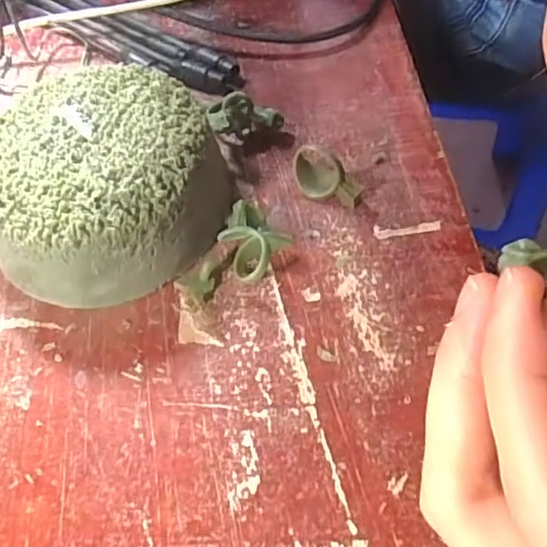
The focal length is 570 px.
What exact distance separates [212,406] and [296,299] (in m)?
0.054

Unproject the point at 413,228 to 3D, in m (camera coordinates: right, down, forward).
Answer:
(0.061, -0.021, 0.254)

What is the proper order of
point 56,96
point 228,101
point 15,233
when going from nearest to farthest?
point 15,233 → point 56,96 → point 228,101

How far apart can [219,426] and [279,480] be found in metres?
0.027

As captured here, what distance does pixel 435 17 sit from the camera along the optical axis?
63.6 cm

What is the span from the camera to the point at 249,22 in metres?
0.344

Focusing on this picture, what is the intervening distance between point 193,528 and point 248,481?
22 millimetres

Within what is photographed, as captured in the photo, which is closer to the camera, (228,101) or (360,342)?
(360,342)

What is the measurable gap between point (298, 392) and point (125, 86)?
150mm

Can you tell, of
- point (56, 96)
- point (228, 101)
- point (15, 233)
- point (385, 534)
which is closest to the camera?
point (385, 534)

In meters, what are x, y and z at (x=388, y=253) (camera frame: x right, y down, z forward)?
(0.048, -0.010, 0.247)

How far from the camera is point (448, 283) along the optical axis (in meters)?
0.237

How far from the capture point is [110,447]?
0.208m

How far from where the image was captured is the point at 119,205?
8.39 inches

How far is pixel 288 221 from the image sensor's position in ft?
0.847

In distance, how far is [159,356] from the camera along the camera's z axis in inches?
8.91

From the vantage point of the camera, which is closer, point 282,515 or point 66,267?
point 282,515

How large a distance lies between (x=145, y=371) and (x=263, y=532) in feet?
0.230

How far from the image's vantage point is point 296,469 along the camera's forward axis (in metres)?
0.202

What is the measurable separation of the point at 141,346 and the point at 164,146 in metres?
0.080

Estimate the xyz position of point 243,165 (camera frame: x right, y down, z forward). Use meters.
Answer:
(-0.015, -0.054, 0.279)

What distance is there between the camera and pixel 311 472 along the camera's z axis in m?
0.201

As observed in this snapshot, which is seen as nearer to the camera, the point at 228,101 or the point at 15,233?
the point at 15,233
